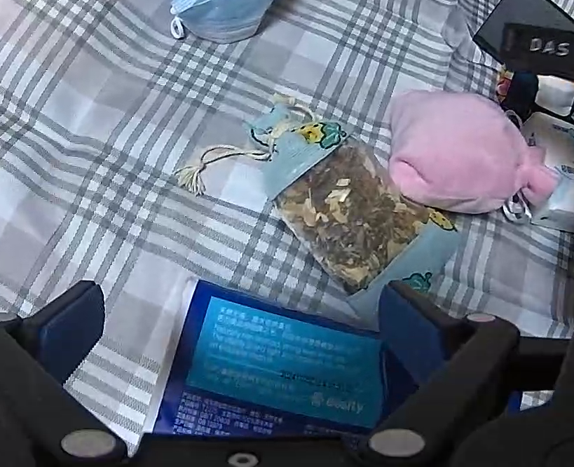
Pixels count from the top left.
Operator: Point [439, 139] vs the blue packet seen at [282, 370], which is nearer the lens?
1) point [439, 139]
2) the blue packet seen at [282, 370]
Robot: 2) the blue packet seen at [282, 370]
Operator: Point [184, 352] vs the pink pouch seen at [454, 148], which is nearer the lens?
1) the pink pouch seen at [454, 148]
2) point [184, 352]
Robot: 2) point [184, 352]
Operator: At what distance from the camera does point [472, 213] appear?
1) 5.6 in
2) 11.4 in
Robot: 2) 11.4 in
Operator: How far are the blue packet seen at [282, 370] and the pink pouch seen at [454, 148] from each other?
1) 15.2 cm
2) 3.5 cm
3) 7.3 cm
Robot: 1) 15.2 cm
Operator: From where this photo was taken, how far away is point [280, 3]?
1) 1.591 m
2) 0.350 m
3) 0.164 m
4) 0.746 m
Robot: 2) 0.350 m
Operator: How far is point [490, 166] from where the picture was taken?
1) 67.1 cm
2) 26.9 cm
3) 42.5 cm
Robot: 2) 26.9 cm
